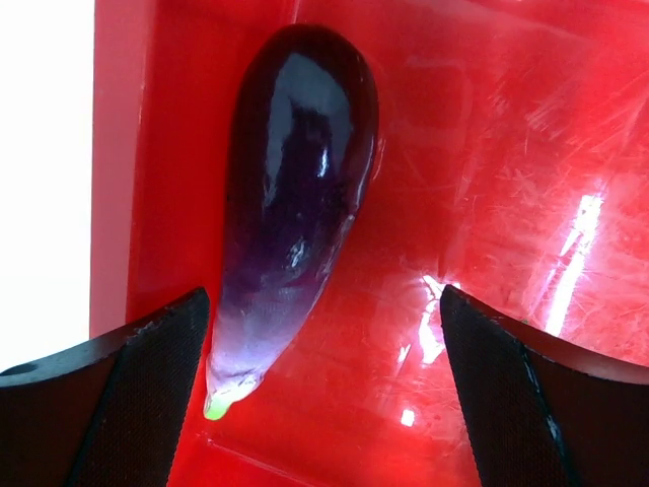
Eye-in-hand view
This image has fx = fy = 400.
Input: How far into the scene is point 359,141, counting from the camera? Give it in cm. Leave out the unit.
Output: 11.1
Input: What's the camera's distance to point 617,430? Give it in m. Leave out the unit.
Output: 0.059
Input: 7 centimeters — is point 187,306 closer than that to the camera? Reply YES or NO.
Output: NO.
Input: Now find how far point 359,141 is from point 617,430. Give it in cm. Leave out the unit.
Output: 8.5
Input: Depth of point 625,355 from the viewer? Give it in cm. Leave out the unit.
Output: 15.7
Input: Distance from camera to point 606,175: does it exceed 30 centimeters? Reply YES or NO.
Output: NO.
